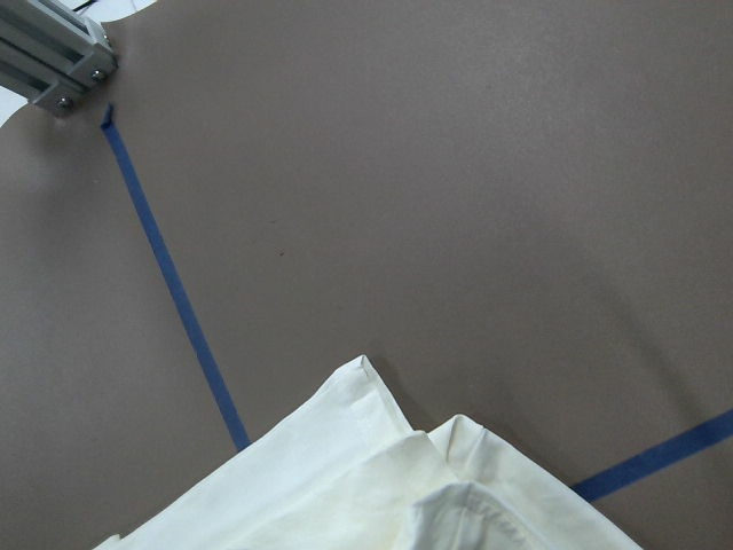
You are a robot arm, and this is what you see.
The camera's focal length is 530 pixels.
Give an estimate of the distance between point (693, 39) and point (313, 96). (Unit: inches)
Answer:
About 8.1 inches.
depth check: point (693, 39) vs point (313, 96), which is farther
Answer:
Point (313, 96).
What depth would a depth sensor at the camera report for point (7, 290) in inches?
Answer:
About 15.2 inches.
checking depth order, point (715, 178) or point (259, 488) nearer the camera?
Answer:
Point (715, 178).
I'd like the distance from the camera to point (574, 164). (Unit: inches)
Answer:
About 10.6 inches.
